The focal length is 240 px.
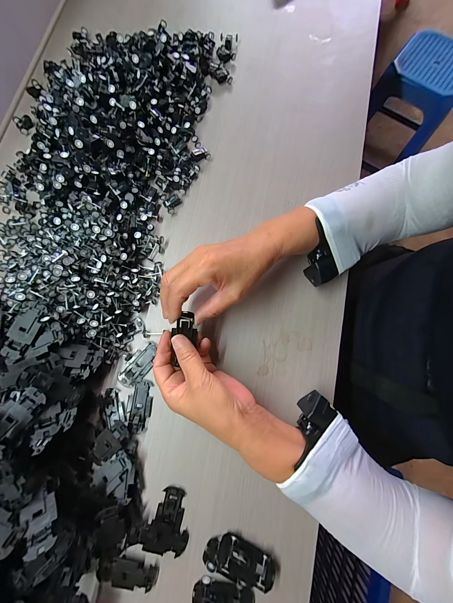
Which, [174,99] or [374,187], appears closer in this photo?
[374,187]

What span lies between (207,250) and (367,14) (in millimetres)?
602

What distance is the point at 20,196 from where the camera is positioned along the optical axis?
0.388 metres

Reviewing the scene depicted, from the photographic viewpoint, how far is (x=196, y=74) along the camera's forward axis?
0.403 m

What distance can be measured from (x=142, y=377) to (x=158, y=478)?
122 millimetres

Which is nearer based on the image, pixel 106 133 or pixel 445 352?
pixel 445 352

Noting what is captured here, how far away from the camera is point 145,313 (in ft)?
1.132

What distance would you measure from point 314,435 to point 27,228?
0.487 metres

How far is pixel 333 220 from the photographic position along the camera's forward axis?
0.285 meters

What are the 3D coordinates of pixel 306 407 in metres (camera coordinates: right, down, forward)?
(0.092, 0.122, 0.279)

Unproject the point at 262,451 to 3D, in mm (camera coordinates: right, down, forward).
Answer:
(35, 148, 239)

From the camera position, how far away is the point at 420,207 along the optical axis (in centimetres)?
29.2

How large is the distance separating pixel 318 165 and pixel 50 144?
41.0 cm

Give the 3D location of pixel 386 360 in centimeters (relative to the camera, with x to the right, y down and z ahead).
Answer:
(22.5, 8.4, 34.3)

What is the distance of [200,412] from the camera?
246 mm

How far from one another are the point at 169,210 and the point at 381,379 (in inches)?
15.41

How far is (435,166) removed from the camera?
0.893ft

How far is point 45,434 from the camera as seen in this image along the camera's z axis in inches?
10.12

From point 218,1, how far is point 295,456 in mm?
895

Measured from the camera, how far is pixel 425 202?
0.933ft

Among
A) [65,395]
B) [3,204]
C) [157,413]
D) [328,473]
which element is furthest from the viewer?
[3,204]

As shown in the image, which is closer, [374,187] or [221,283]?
[221,283]

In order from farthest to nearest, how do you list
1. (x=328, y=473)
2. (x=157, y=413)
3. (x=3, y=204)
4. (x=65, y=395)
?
(x=3, y=204), (x=157, y=413), (x=65, y=395), (x=328, y=473)
